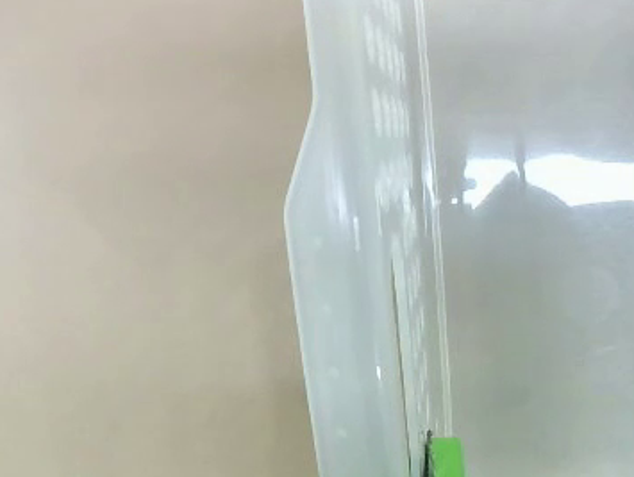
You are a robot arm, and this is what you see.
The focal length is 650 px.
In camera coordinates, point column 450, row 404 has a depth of 181 mm.
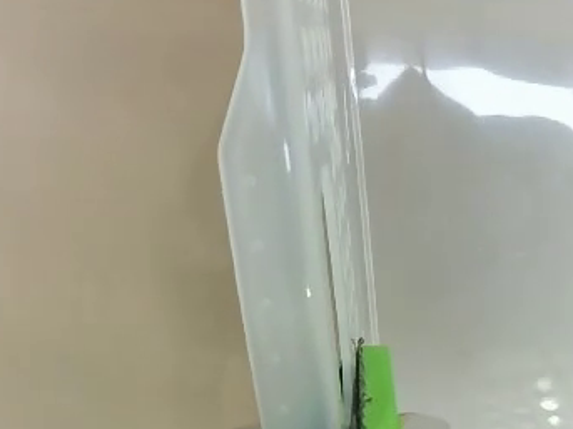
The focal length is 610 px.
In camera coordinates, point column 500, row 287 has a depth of 169 mm.
